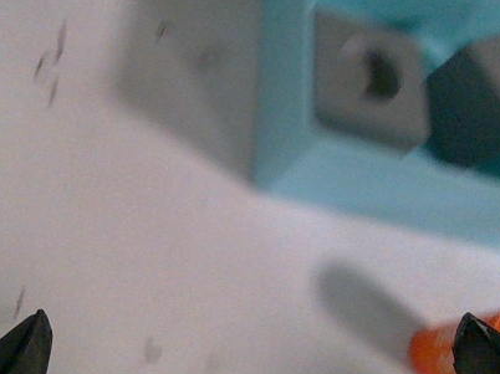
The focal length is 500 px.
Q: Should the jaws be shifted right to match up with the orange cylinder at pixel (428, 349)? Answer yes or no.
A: Yes
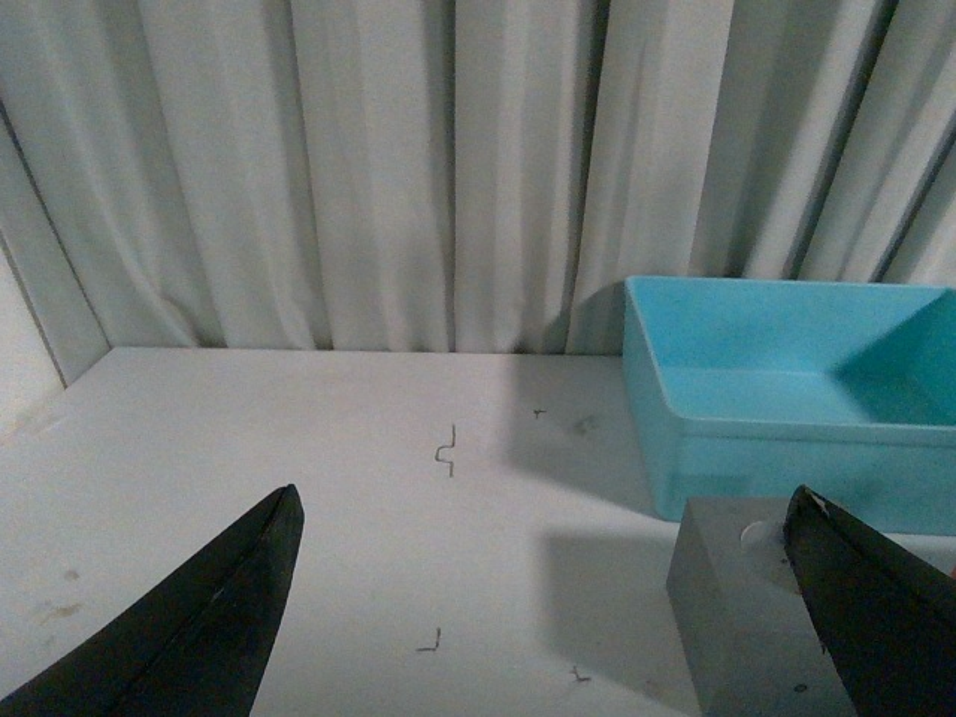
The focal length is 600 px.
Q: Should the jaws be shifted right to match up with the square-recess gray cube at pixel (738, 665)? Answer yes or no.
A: Yes
